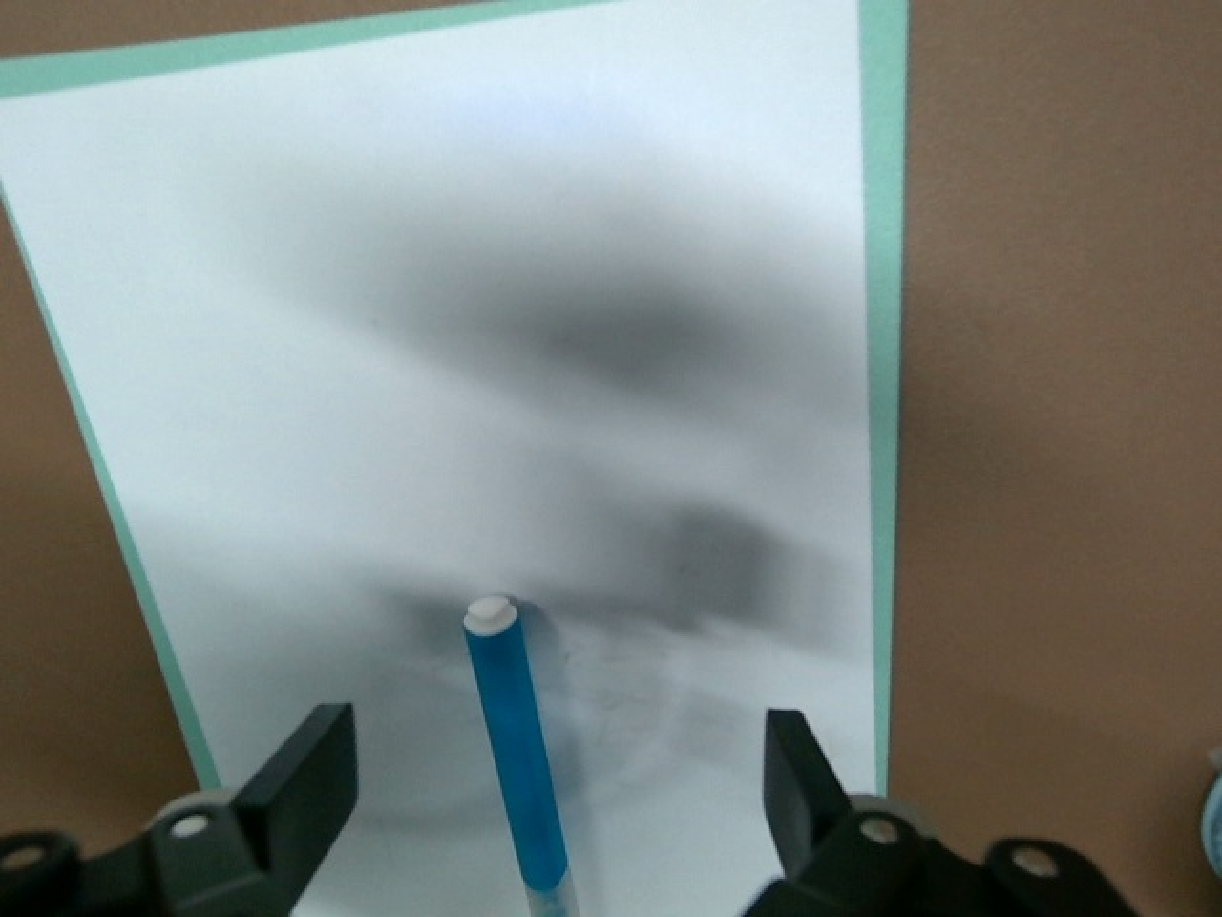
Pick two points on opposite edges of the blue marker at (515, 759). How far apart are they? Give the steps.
Actual size ≈ 1.6 cm
Opposite edges: (494, 764), (547, 754)
Size in pixels = √((547 - 494)² + (764 - 754)²) = 54 px
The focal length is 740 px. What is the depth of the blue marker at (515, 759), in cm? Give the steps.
Distance = focal length × actual size / size in pixels = 740 × 1.6 / 54 = 21.9 cm
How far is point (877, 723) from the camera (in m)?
0.223
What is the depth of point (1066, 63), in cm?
16.8
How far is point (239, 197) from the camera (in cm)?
18.3
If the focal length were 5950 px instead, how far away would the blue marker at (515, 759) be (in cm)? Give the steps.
Distance = focal length × actual size / size in pixels = 5950 × 1.6 / 54 = 176.3 cm
